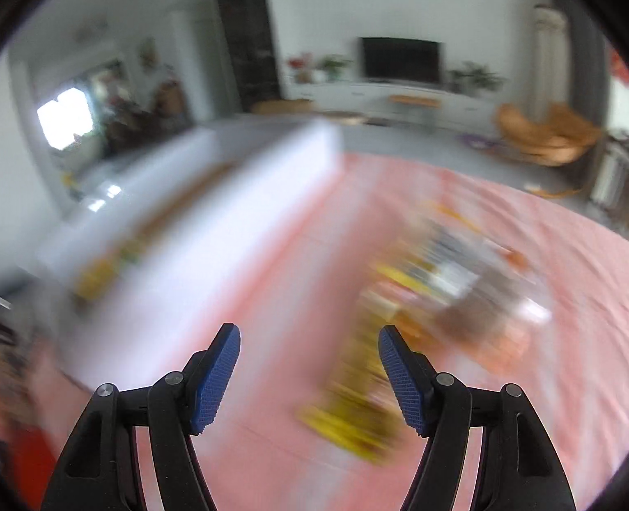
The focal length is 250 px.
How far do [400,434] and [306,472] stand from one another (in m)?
0.08

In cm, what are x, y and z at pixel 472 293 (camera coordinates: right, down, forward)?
(14.8, 3.5, 20.2)

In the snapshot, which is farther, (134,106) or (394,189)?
(134,106)

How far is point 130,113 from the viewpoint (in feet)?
9.67

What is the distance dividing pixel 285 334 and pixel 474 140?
249.6cm

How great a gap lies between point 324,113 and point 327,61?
66.4 cm

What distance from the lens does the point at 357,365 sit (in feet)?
0.66

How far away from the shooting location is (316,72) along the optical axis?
2.40 meters

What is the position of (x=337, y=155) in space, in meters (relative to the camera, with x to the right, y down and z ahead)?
(0.042, -0.183, 0.440)

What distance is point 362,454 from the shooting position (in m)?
0.14

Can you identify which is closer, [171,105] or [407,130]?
[407,130]

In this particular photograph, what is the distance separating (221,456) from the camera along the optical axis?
14.8 centimetres

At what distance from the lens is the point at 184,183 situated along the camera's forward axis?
479 mm

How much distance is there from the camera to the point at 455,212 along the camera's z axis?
0.971 feet

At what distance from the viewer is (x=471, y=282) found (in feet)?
0.70

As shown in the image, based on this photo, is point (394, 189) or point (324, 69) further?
point (324, 69)

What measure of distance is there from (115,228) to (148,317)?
0.997 ft
